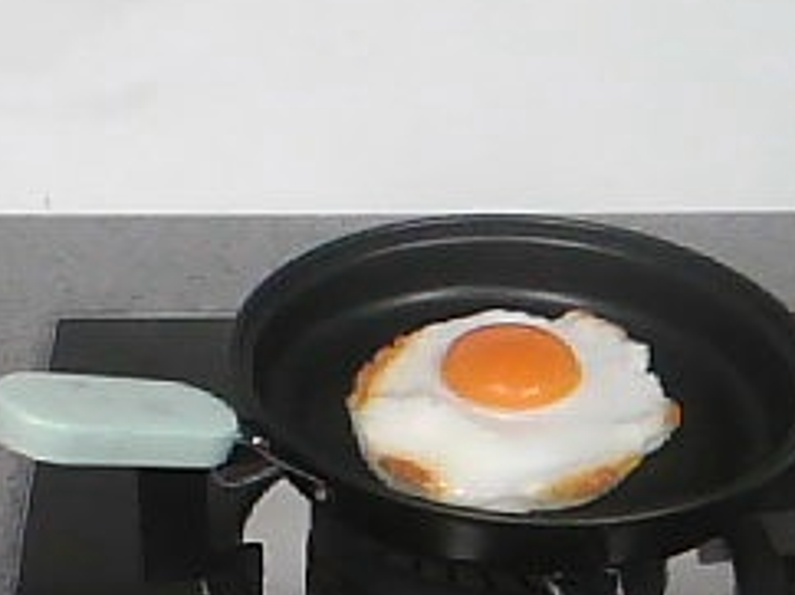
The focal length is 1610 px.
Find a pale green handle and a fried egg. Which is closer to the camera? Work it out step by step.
Pale green handle: at (83, 422), depth ≈ 37.4 cm
Fried egg: at (500, 409), depth ≈ 45.3 cm
Compare the depths: 37.4 < 45.3
Closer: pale green handle
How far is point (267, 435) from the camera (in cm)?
41.9
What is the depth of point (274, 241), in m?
0.700
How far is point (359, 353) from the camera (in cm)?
48.8
